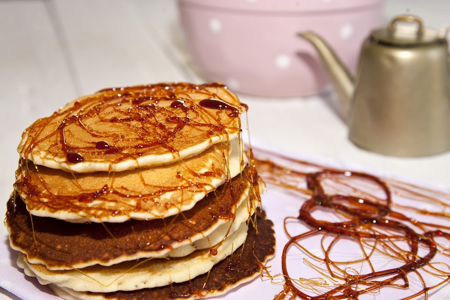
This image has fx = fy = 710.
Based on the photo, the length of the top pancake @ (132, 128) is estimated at 11.5 cm.
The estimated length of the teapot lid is 4.8 cm.
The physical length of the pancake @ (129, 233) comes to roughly 11.3 cm.
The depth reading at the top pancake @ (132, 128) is 35.2 cm.
